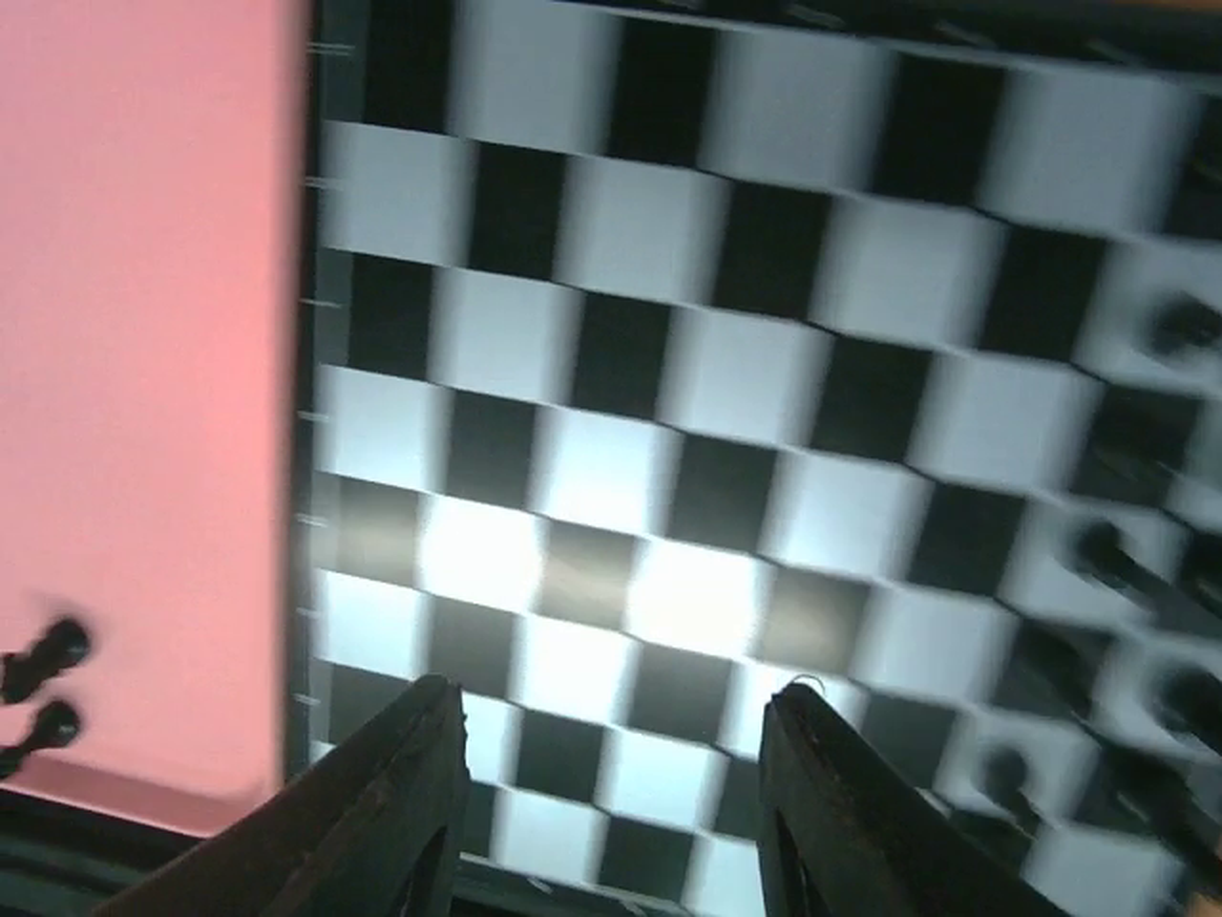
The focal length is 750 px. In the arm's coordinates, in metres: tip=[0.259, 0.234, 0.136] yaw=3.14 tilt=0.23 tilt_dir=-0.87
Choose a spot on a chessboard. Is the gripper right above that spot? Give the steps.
Chessboard: pixel (736, 362)
Spot straight below the gripper: (685, 475)
Gap right in the picture: about 0.012 m
Gap up in the picture: about 0.031 m
Picture right, in the arm's axes = (cos(yaw), sin(yaw)) = (cos(3.14), sin(3.14)) = (-1.000, 0.002)
Picture up, in the arm's axes = (-sin(yaw), cos(yaw)) = (-0.002, -1.000)
Move = gap right * picture right + gap up * picture up = 0.012 * (-1.000, 0.002) + 0.031 * (-0.002, -1.000) = (-0.012, -0.031) m
Goal = tip + move = (0.259, 0.234) + (-0.012, -0.031) = (0.247, 0.203) m
Distance to move = sqrt((-0.012)^2 + (-0.031)^2) = 0.033 m
Lined up (within 0.02 m)? 0.033 >= 0.02, so no
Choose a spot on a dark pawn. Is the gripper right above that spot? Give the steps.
Dark pawn: pixel (1186, 325)
Spot straight below the gripper: (685, 475)
Gap right in the picture: about 0.115 m
Gap up in the picture: about 0.042 m
Picture right, in the arm's axes = (cos(yaw), sin(yaw)) = (cos(3.14), sin(3.14)) = (-1.000, 0.002)
Picture up, in the arm's axes = (-sin(yaw), cos(yaw)) = (-0.002, -1.000)
Move = gap right * picture right + gap up * picture up = 0.115 * (-1.000, 0.002) + 0.042 * (-0.002, -1.000) = (-0.115, -0.042) m
Goal = tip + move = (0.259, 0.234) + (-0.115, -0.042) = (0.144, 0.192) m
Distance to move = sqrt((-0.115)^2 + (-0.042)^2) = 0.122 m
Lined up (within 0.02 m)? 0.122 >= 0.02, so no
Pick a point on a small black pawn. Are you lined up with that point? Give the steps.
Small black pawn: pixel (58, 721)
Spot straight below the gripper: (685, 475)
Gap right in the picture: about -0.226 m
Gap up in the picture: about -0.108 m
Picture right, in the arm's axes = (cos(yaw), sin(yaw)) = (cos(3.14), sin(3.14)) = (-1.000, 0.002)
Picture up, in the arm's axes = (-sin(yaw), cos(yaw)) = (-0.002, -1.000)
Move = gap right * picture right + gap up * picture up = -0.226 * (-1.000, 0.002) + (-0.108) * (-0.002, -1.000) = (0.226, 0.108) m
Goal = tip + move = (0.259, 0.234) + (0.226, 0.108) = (0.485, 0.342) m
Distance to move = sqrt(0.226^2 + 0.108^2) = 0.250 m
Lined up (within 0.02 m)? 0.250 >= 0.02, so no
